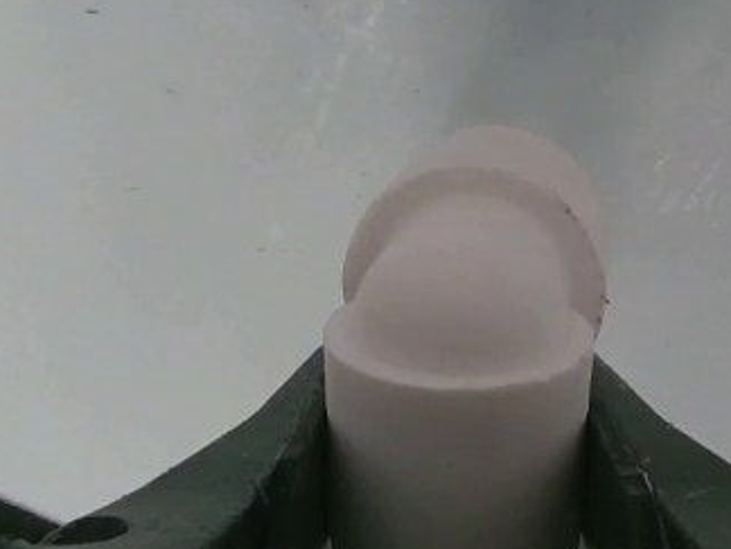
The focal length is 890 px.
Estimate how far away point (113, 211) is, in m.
0.204
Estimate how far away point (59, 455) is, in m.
0.238
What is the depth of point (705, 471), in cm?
9.2
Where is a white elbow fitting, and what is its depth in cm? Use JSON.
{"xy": [463, 330], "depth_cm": 9.7}
